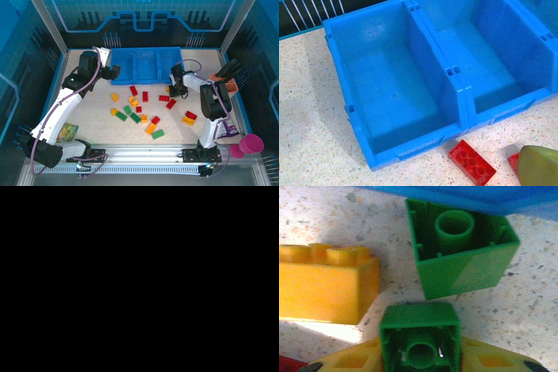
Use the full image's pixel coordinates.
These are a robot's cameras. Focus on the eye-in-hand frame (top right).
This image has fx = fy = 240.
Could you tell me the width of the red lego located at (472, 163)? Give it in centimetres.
3.5 cm.

